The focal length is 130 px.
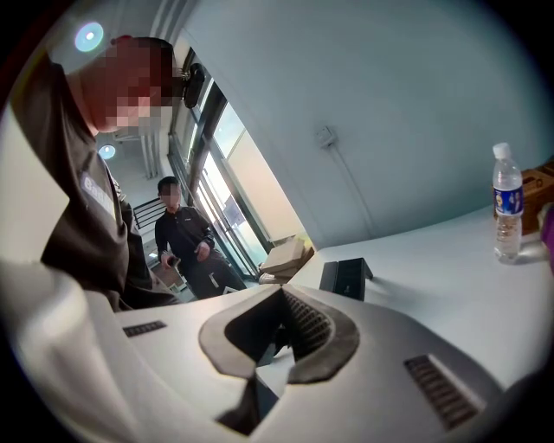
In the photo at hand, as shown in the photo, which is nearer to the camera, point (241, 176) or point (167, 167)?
point (241, 176)

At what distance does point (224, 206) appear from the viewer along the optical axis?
2.027 meters

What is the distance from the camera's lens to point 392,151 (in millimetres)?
384

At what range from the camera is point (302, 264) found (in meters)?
0.690

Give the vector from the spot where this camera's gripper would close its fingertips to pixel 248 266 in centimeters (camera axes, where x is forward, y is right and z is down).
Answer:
(222.2, -55.6, 82.2)

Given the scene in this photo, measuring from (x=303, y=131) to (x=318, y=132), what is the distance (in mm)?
86

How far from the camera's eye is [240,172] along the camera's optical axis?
1498 mm

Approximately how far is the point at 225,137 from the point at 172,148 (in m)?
2.776

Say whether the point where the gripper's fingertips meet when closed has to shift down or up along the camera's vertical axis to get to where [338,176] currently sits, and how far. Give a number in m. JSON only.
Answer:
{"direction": "up", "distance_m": 0.258}

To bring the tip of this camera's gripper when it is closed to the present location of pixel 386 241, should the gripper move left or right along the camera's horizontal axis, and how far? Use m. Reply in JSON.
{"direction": "right", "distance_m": 0.430}

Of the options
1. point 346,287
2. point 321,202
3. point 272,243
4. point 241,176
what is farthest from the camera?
point 272,243

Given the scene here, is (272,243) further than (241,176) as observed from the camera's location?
Yes

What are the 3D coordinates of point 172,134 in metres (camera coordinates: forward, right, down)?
(2.521, -2.820, -2.275)

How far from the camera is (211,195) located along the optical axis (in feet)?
7.063

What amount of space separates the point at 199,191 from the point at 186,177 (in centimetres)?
52.5

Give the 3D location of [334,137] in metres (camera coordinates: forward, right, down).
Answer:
(0.494, 0.244, -0.366)

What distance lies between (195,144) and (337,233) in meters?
2.275

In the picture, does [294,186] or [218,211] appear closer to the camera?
[294,186]

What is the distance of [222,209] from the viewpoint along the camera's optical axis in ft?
6.911

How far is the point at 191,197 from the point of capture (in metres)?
2.799

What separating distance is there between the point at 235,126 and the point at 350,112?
1309mm

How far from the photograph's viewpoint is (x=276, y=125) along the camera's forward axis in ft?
2.082

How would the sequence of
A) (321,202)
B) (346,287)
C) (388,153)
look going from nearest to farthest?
(346,287) < (388,153) < (321,202)

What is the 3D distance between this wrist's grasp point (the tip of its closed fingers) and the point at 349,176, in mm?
600

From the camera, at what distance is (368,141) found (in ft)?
1.400

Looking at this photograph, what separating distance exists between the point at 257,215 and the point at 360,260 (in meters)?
1.441

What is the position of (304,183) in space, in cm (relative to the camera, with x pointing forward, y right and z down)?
(69.2, 13.8, -19.8)
